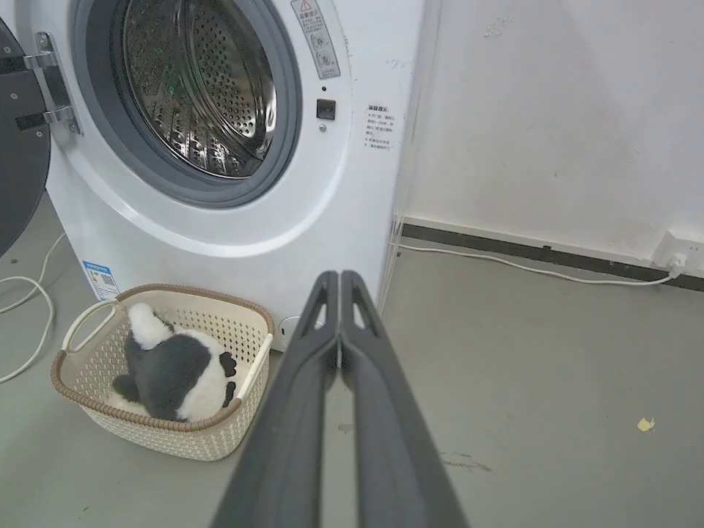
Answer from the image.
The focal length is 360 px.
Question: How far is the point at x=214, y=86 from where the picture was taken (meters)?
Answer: 0.779 m.

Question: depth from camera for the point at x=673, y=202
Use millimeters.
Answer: 866 mm.

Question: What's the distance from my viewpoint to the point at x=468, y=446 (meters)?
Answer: 0.610 m.

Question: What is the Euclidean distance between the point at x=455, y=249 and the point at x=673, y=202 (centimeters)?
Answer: 51.2 cm.

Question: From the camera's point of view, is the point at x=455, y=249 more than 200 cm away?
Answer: No.

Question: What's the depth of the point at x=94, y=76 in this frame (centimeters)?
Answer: 47.6 cm.

